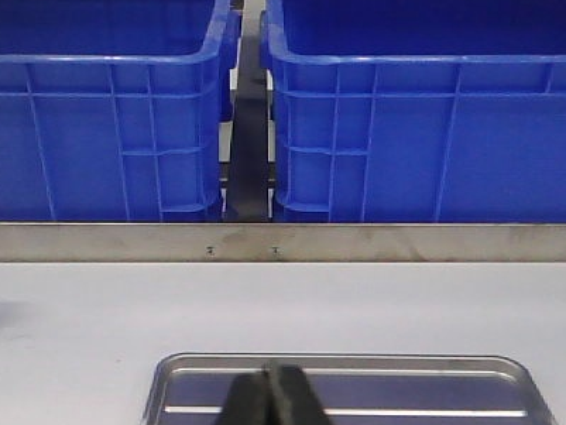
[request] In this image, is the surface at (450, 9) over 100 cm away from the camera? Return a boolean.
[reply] false
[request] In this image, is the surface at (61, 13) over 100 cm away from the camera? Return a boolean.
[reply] false
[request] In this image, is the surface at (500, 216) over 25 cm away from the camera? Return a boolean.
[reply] true
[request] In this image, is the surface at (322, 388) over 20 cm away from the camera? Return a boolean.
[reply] true
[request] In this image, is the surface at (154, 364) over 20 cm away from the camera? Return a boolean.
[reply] true
